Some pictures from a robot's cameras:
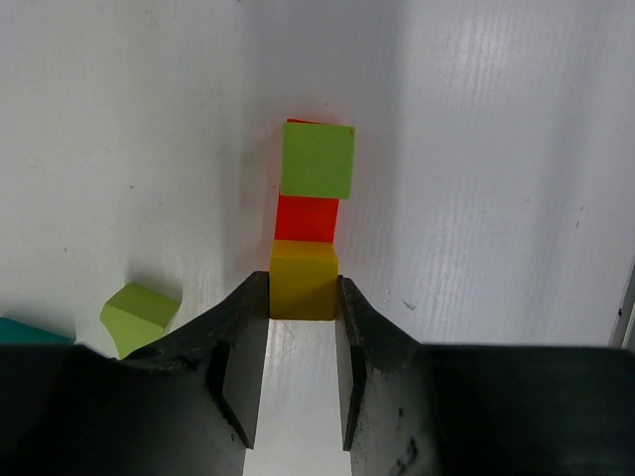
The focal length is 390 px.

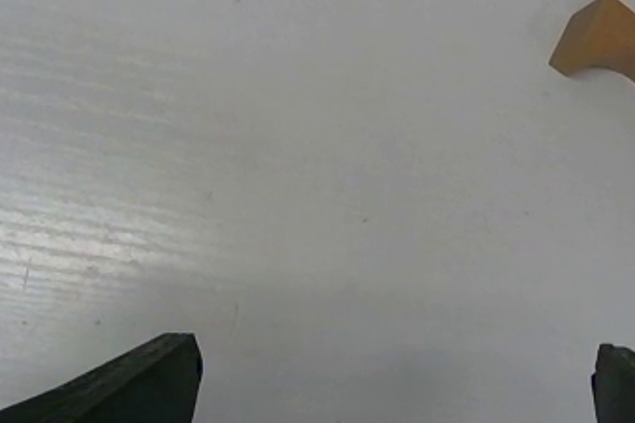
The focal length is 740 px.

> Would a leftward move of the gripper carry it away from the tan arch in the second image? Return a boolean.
true
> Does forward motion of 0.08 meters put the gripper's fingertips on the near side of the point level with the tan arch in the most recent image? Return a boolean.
true
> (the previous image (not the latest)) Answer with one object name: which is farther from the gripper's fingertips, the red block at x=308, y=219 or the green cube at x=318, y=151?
the green cube
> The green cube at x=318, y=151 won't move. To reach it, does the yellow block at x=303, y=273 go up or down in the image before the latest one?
up
